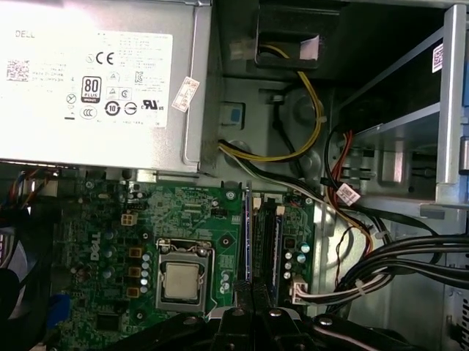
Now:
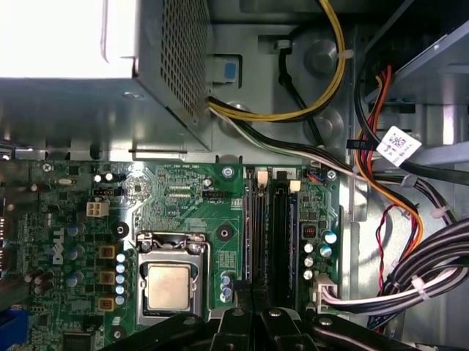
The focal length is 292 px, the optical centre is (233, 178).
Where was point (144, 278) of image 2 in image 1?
[163, 273]
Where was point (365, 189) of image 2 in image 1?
[333, 212]
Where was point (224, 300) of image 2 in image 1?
[223, 292]
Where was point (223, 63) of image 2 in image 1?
[230, 109]
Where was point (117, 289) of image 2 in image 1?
[142, 281]
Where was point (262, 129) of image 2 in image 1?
[258, 163]
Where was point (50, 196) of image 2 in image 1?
[90, 207]
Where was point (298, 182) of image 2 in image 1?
[283, 207]
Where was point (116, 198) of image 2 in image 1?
[142, 211]
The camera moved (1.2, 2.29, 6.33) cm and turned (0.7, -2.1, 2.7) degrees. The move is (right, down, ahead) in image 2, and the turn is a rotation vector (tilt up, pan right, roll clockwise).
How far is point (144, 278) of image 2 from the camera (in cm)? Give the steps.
Match in image 1: (163, 273)
Lens distortion: small
Without the rotation = (163, 273) rotated by (-0.7, 2.1, -2.7) degrees = (179, 279)
Parallax in x = 179 - 144 = 35 px
Pixels from centre = 179 - 233 = -54 px
Depth = (focal length * move right - pixels from centre * move ahead) / parallax = (292 * 1.2 - (-54) * 6.33) / 35 = (350.4 - (-341.82)) / 35 = 692.22 / 35 = 19.8 cm
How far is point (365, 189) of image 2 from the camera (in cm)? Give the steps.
Match in image 1: (333, 212)
Lens distortion: small
Without the rotation = (333, 212) rotated by (-0.7, 2.1, -2.7) degrees = (347, 211)
Parallax in y = 211 - 189 = 22 px
Pixels from centre = 211 - 178 = 33 px
Depth = (focal length * move down - pixels from centre * move ahead) / parallax = (292 * 2.29 - 33 * 6.33) / 22 = (668.68 - 208.89) / 22 = 459.79 / 22 = 20.9 cm
